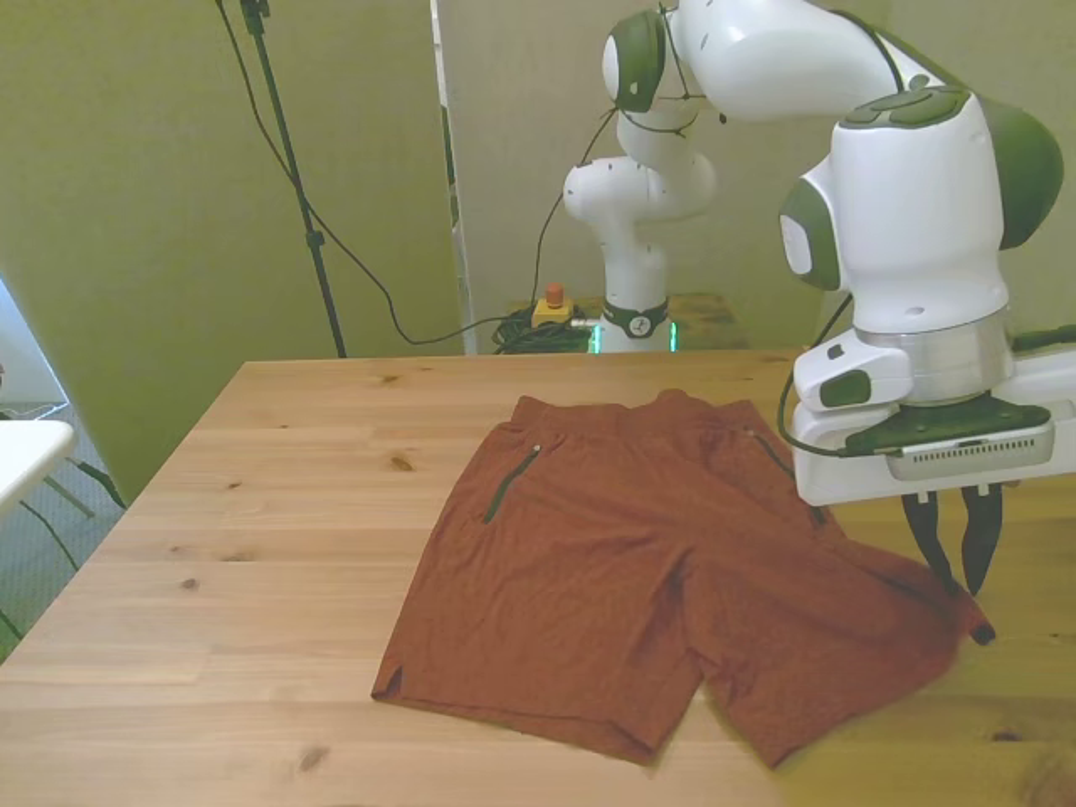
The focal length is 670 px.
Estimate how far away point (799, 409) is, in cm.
46.9
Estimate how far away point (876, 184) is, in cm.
37.9
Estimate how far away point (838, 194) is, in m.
0.411
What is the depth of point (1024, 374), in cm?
41.2
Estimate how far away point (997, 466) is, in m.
0.434
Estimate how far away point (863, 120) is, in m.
0.383
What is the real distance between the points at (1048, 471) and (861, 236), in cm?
19.9
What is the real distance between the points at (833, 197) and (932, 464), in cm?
18.9
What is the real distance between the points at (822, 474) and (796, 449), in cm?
2.8
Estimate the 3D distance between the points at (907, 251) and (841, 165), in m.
0.065
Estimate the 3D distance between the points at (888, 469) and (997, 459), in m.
0.064
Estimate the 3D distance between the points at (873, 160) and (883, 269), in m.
0.063
